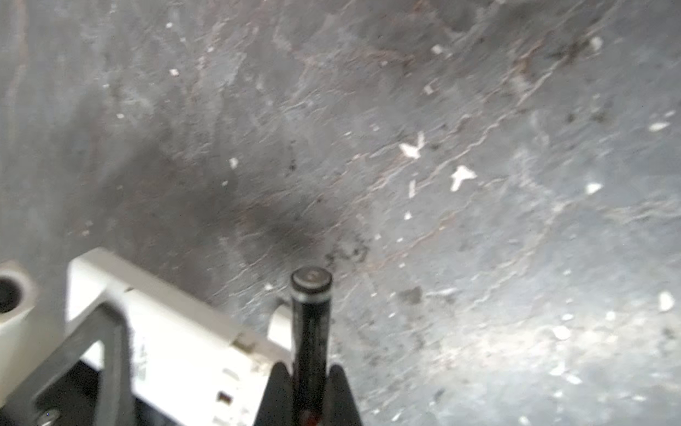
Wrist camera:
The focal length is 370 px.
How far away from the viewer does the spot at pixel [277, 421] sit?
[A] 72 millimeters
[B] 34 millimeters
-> A
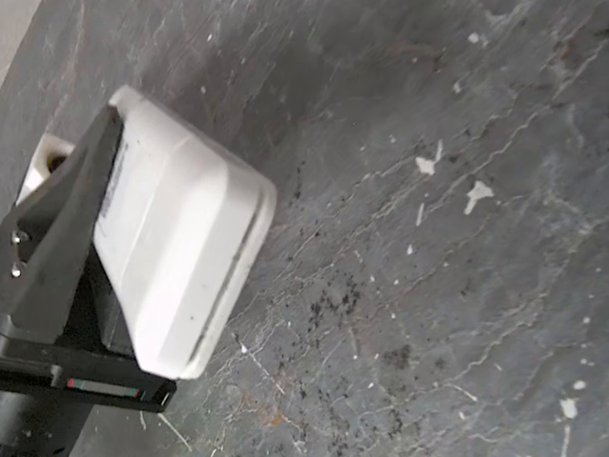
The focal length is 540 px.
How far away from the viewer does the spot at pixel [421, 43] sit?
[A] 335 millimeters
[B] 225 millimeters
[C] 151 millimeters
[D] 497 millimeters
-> B
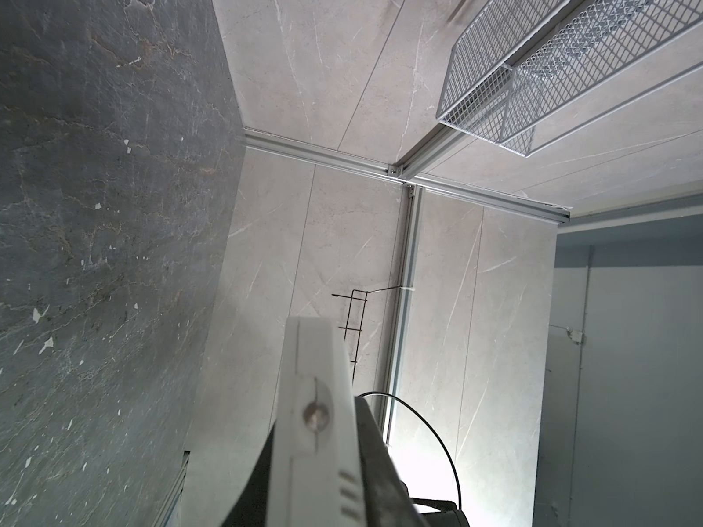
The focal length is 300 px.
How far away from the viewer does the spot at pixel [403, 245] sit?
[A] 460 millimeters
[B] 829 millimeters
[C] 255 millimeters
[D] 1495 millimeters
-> B
